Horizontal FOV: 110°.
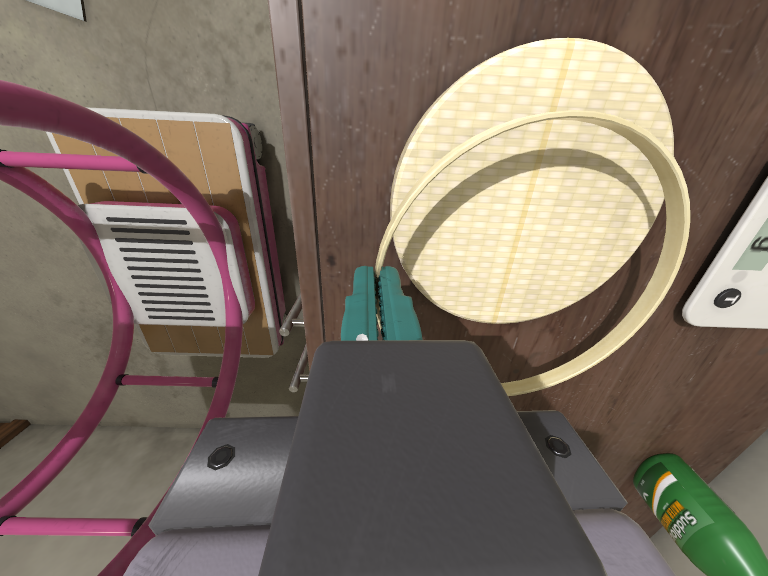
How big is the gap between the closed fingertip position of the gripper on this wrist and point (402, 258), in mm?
38

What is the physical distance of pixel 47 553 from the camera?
1.043 m

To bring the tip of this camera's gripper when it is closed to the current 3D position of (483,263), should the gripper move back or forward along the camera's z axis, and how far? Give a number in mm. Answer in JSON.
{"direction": "forward", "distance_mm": 31}

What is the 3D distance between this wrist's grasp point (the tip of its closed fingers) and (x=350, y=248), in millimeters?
62

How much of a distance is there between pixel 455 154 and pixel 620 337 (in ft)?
0.601

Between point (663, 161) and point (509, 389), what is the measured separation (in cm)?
17.3

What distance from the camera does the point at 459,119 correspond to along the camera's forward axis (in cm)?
15.8

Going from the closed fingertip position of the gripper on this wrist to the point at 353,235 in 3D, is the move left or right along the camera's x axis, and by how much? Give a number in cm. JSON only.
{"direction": "left", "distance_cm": 1.9}

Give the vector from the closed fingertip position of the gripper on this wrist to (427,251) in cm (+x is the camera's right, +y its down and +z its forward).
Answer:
(3.6, -2.0, 2.6)

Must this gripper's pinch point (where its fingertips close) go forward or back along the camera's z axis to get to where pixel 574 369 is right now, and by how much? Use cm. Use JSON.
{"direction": "forward", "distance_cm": 4.2}

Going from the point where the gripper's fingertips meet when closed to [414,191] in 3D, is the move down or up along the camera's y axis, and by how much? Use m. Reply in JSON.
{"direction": "up", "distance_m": 0.044}

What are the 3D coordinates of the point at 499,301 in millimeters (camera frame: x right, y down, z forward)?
(92, 11, 215)

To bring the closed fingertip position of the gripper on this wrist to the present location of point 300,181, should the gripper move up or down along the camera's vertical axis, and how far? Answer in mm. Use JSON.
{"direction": "up", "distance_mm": 72}

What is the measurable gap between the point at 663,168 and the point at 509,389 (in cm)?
17.0

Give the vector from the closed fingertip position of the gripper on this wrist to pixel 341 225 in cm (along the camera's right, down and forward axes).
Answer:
(-2.8, -4.3, 4.3)

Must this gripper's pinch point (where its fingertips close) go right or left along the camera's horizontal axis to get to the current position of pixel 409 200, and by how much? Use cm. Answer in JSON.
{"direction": "right", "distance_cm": 1.8}

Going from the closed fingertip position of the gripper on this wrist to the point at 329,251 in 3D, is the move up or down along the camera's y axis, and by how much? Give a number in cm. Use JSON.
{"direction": "up", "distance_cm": 2.4}

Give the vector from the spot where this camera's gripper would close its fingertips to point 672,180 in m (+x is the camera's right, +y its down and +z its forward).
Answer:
(0.161, -0.052, -0.022)

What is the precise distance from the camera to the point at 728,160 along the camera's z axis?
0.192 meters

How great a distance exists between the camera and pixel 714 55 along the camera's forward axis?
16.5cm
